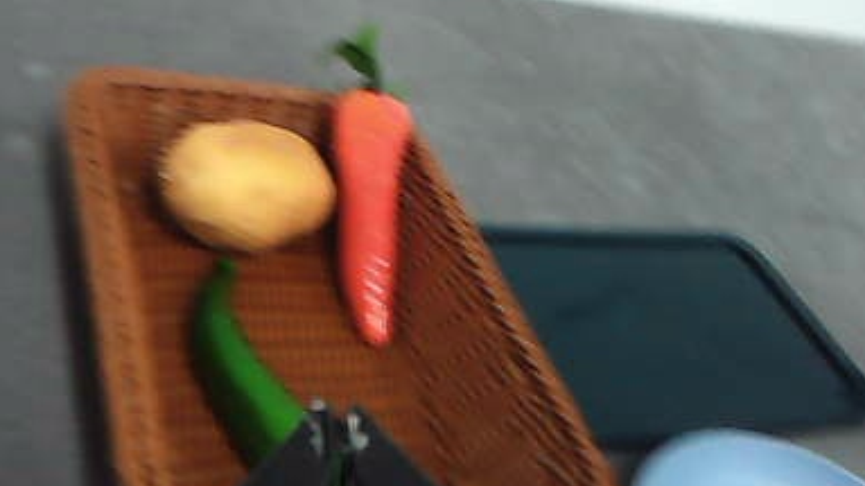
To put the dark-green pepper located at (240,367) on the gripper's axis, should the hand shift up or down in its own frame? down
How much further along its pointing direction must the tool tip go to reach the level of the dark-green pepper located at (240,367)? approximately 262 millimetres
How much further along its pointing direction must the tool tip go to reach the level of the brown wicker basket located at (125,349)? approximately 226 millimetres
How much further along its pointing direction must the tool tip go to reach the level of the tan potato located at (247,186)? approximately 336 millimetres
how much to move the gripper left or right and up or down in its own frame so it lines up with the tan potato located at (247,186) left by 42 millimetres, then down by 73 millimetres
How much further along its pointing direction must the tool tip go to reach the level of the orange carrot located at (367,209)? approximately 368 millimetres
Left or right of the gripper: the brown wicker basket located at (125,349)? left
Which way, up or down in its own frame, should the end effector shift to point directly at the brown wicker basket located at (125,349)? down
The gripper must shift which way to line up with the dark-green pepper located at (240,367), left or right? left
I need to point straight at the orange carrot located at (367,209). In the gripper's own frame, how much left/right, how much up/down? right by 15 millimetres, then down by 95 millimetres
